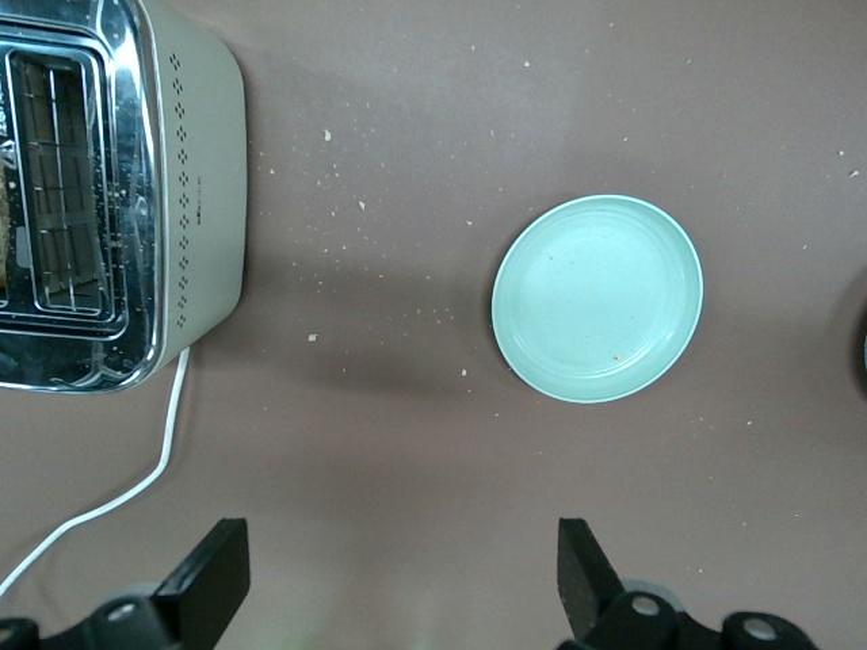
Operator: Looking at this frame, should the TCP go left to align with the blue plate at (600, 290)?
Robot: No
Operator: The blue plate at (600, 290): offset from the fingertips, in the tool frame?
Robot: Go 6.5 inches to the right, 2.8 inches up and 13.5 inches forward.
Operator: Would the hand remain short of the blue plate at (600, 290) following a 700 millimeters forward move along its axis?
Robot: No
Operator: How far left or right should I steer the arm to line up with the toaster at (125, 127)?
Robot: 6.2 inches to the left, approximately.
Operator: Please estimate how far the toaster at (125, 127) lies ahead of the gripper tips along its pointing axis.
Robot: Approximately 5.0 inches.
